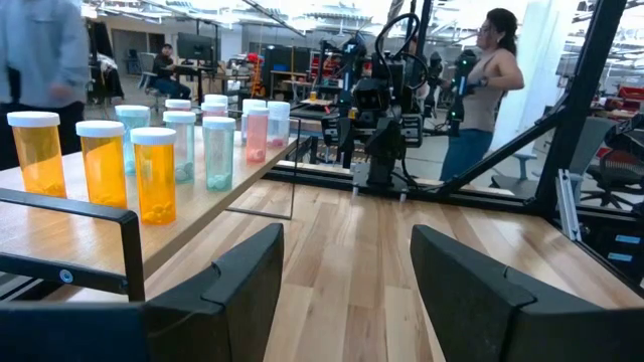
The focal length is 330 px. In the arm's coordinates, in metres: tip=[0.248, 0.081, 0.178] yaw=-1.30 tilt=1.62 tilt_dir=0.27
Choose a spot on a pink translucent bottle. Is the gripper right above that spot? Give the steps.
Pink translucent bottle: at (258, 114)
Spot straight below the gripper: below the picture
Offset right in the picture ≈ -0.087 m
Offset up in the picture ≈ 0.277 m
Picture right, in the arm's axes = (cos(yaw), sin(yaw)) = (cos(-1.30), sin(-1.30)) = (0.267, -0.964)
Picture up, in the arm's axes = (-sin(yaw), cos(yaw)) = (0.964, 0.267)
Move = offset right × picture right + offset up × picture up = -0.087 × (0.267, -0.964) + 0.277 × (0.964, 0.267) = (0.244, 0.158) m
Target = tip + move = (0.248, 0.081) + (0.244, 0.158) = (0.492, 0.239) m
Distance to move = √(0.244² + 0.158²) = 0.291 m
Lined up (within 0.02 m)? 0.291 ≥ 0.02, so no
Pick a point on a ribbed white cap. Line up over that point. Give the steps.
Ribbed white cap: at (91, 129)
Spot straight below the gripper: below the picture
Offset right in the picture ≈ -0.159 m
Offset up in the picture ≈ 0.106 m
Picture right, in the arm's axes = (cos(yaw), sin(yaw)) = (cos(-1.30), sin(-1.30)) = (0.267, -0.964)
Picture up, in the arm's axes = (-sin(yaw), cos(yaw)) = (0.964, 0.267)
Move = offset right × picture right + offset up × picture up = -0.159 × (0.267, -0.964) + 0.106 × (0.964, 0.267) = (0.060, 0.182) m
Target = tip + move = (0.248, 0.081) + (0.060, 0.182) = (0.308, 0.263) m
Distance to move = √(0.060² + 0.182²) = 0.192 m
Lined up before moving (within 0.02 m)? 0.192 ≥ 0.02, so no
